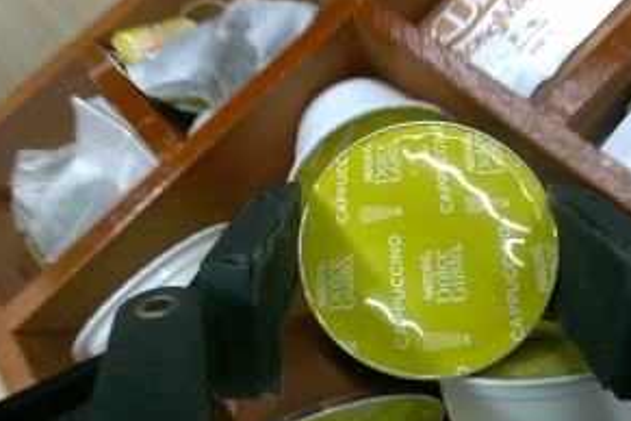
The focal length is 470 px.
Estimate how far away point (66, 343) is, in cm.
12.4
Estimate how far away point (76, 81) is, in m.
0.148
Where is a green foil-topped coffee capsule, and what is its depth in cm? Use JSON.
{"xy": [426, 250], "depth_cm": 8.2}
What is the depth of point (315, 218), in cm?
8.6
